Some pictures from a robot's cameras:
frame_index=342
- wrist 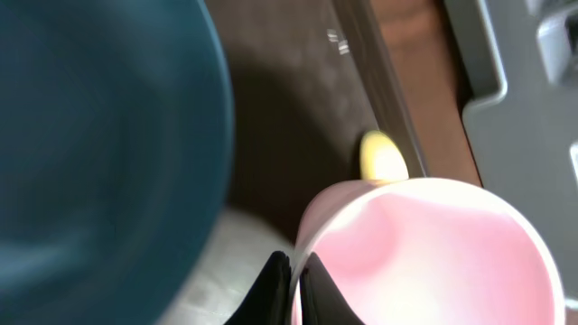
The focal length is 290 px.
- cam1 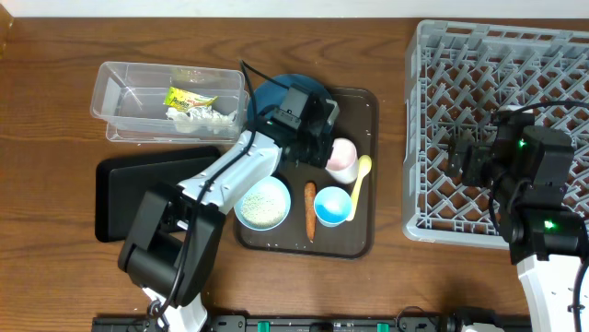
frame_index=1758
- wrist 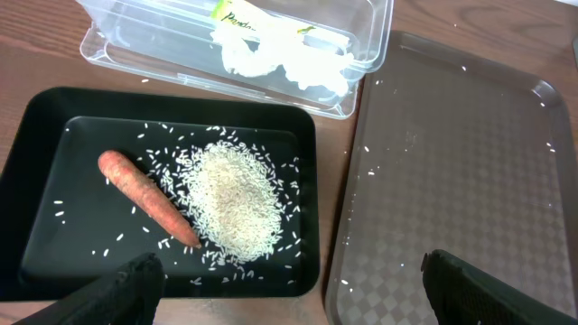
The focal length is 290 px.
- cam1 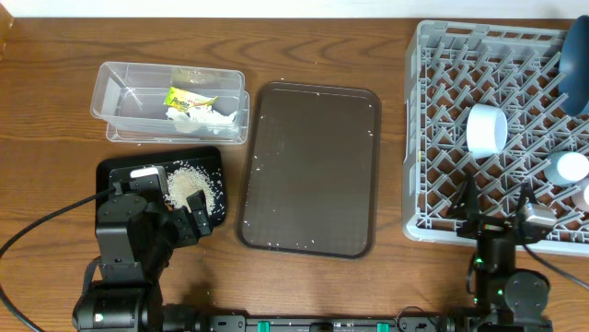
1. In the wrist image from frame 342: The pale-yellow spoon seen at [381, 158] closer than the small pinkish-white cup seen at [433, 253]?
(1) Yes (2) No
2
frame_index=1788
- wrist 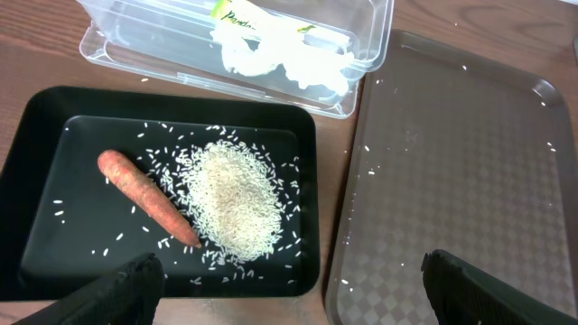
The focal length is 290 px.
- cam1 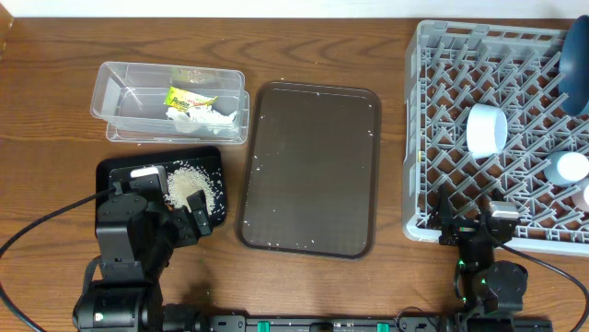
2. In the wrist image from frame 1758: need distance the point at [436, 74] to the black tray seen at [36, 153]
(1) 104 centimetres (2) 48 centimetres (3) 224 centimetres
2
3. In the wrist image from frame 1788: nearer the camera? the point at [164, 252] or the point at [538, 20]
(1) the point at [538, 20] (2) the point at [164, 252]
2
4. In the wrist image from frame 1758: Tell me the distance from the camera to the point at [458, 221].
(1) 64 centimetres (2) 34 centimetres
2
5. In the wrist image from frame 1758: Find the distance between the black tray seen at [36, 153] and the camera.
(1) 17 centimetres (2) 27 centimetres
2
